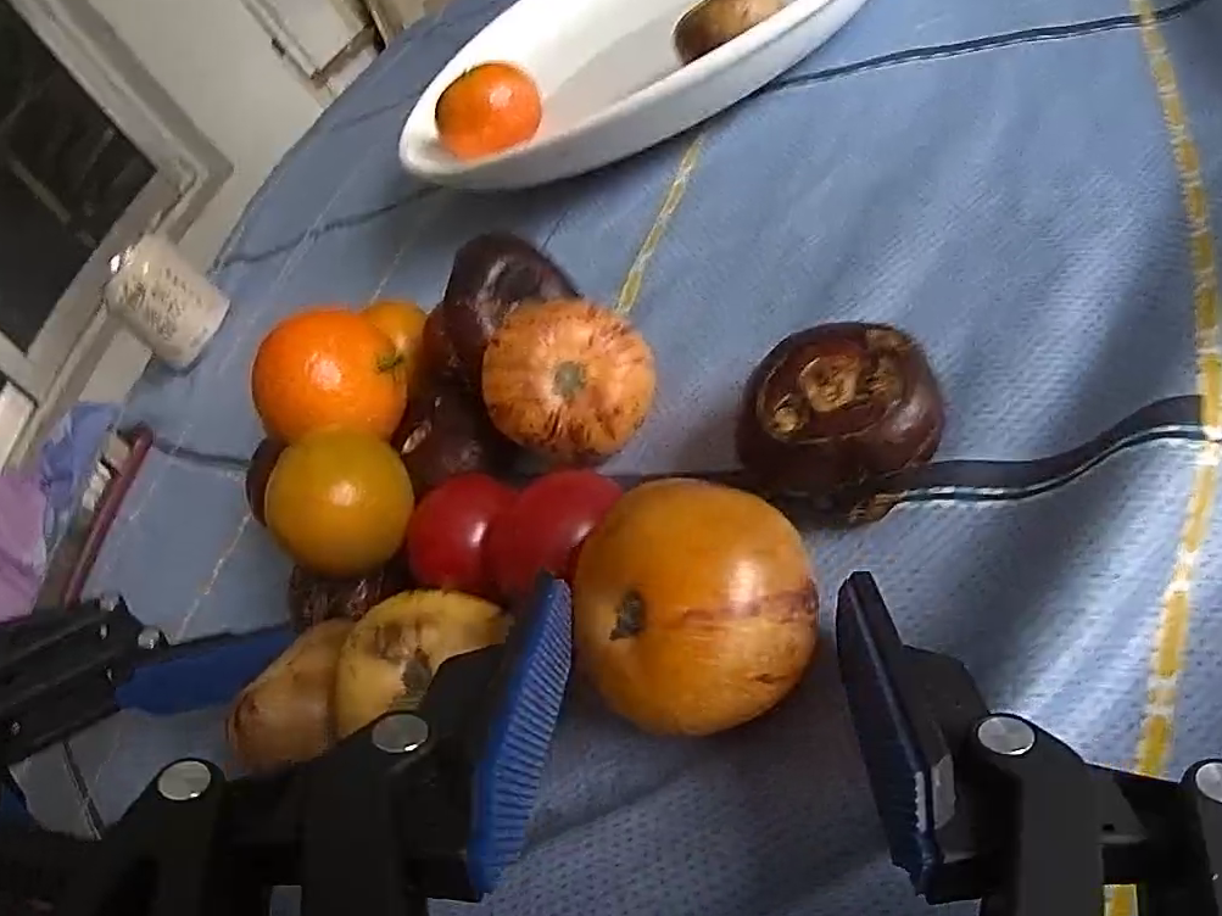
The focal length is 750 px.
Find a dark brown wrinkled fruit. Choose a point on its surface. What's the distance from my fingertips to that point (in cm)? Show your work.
Where the fingertips would meet: pixel (712, 609), depth ≈ 12.9 cm
Dark brown wrinkled fruit: pixel (842, 414), depth ≈ 13.5 cm
Ahead = object depth − fingertip depth = 13.5 − 12.9 = 0.6 cm
Right of the fingertips ≈ 2.4 cm
Down from the fingertips ≈ -3.4 cm
Total distance = √(ahead² + right² + down²) = √(0.6² + 2.4² + (-3.4)²) = 4.2 cm
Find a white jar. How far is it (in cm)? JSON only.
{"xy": [166, 305], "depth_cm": 39.5}
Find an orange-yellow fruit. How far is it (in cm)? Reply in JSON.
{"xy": [696, 603], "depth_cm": 10.6}
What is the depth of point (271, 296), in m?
0.411
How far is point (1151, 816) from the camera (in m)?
0.066
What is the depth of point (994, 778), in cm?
7.1
